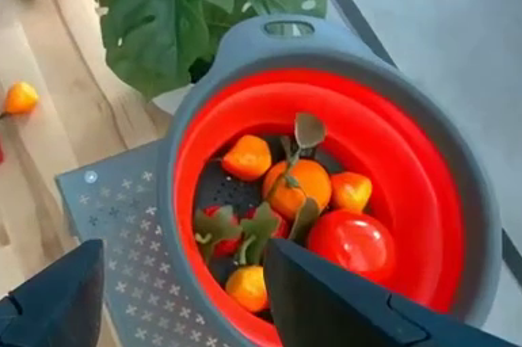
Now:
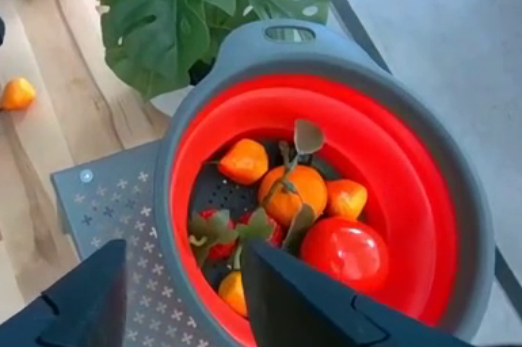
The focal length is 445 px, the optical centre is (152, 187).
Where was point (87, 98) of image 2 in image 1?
[89, 99]
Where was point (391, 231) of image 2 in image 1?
[396, 222]
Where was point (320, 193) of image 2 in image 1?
[324, 186]
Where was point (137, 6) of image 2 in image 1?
[136, 6]
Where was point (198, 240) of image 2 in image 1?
[203, 237]
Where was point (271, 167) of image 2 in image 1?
[274, 162]
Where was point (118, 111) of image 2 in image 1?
[120, 112]
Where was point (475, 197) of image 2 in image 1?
[480, 185]
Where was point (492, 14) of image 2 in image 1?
[496, 0]
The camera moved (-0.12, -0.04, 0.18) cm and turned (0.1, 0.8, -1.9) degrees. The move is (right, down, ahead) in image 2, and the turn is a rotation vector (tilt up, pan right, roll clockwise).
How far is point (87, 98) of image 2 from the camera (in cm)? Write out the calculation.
Match in image 1: (89, 99)
Lens distortion: small
With the camera's turn undone = (89, 99) rotated by (-0.1, -0.8, 1.9) degrees = (86, 97)
Shift in x = 86 - 87 = -1 px, too small to triangulate
Estimated depth ≈ 47.9 cm
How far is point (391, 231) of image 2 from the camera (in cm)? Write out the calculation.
Match in image 1: (396, 222)
Lens distortion: small
With the camera's turn undone = (396, 222) rotated by (-0.1, -0.8, 1.9) degrees = (387, 230)
Shift in x = 387 - 391 = -4 px, too small to triangulate
Estimated depth ≈ 29.6 cm
